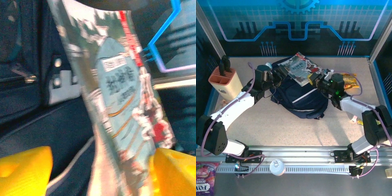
How distant is the book cover located at (125, 94) from the gripper fingertips?
Straight-line range from the fingertips to the book cover located at (125, 94): 10.9 cm.
